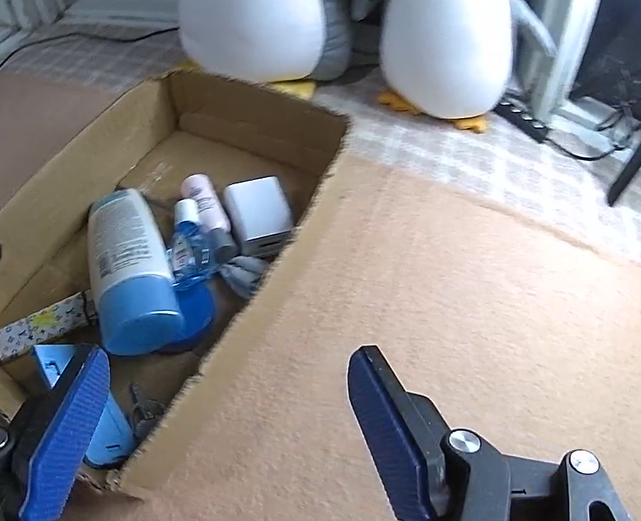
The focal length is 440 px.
Input: What distance separates the patterned flat box from the camera? (in centimetres) Leave out the unit.
Output: 22.4
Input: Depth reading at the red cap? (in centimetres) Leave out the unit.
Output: not visible
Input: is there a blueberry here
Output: no
Input: please estimate depth for the spot at x=146, y=387
(in centimetres) Leave out the unit.
Output: 22.3
Input: Give a pixel on a white cube charger, and its distance along the optical axis in centimetres.
Output: x=257, y=210, 27.1 cm
